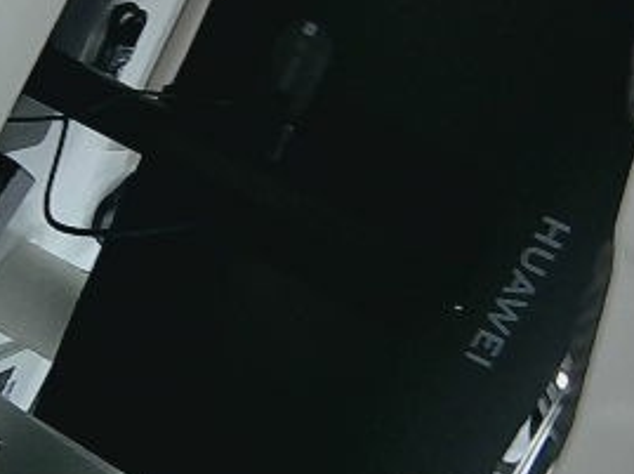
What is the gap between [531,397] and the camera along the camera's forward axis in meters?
0.715

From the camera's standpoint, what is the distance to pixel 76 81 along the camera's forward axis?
2.101 ft

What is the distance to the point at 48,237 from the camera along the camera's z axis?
0.978m

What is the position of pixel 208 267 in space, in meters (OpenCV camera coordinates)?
(-0.075, 0.021, 0.753)

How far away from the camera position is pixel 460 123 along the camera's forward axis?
2.297 ft

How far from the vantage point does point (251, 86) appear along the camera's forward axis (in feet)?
2.380

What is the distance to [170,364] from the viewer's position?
0.773 m

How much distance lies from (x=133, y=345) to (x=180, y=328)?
0.134 ft

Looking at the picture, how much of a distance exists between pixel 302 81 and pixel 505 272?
0.585 ft

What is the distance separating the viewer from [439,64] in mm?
699

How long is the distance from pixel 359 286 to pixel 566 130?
163mm

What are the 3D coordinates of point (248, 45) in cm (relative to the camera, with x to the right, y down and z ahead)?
(-4.6, -12.7, 72.5)

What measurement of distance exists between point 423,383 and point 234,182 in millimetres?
194

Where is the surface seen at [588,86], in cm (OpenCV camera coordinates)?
(16.3, -9.1, 68.2)

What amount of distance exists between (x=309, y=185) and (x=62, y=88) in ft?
0.519

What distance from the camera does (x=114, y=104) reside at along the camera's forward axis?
63.9 centimetres

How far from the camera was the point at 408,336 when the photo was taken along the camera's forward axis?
725 millimetres
